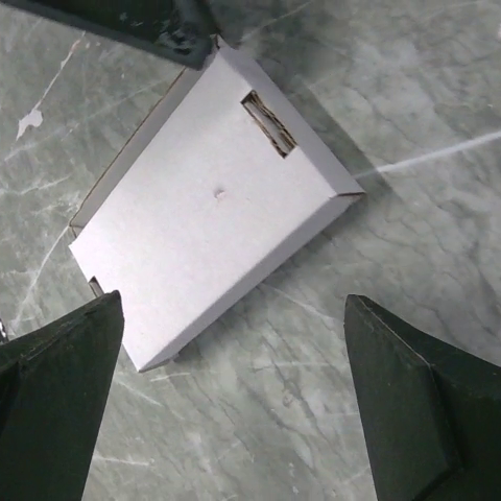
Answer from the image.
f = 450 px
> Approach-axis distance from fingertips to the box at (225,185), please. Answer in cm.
Approx. 5.6 cm.
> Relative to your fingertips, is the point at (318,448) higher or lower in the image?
Lower.
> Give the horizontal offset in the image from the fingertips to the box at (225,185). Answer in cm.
Left 0.5 cm.
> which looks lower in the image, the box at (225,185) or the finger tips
The finger tips.
